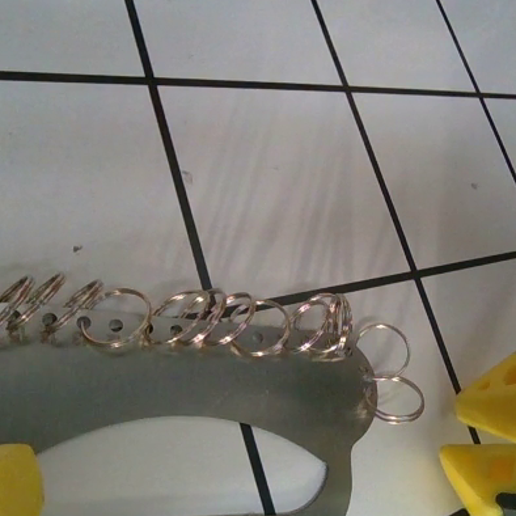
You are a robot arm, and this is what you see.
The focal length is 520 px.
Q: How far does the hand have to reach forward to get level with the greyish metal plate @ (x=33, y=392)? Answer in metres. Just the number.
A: 0.054
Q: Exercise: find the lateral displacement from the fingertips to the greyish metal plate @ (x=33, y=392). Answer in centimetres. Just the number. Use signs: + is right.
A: -7.8
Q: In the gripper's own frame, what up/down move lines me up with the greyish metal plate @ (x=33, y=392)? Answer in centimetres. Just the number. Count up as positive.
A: -2.5
